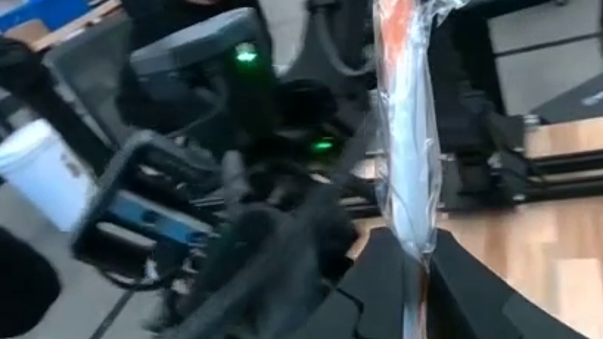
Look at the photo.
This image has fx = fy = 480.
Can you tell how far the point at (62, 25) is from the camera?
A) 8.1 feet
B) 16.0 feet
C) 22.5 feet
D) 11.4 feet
D)
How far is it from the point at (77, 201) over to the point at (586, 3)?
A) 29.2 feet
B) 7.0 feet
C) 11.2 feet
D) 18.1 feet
C)
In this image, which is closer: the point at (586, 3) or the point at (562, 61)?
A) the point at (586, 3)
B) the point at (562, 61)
B)
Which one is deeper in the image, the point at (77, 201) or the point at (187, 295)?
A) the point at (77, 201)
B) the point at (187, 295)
A)
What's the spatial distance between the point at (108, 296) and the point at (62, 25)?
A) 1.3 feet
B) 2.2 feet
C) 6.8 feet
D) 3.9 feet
C)
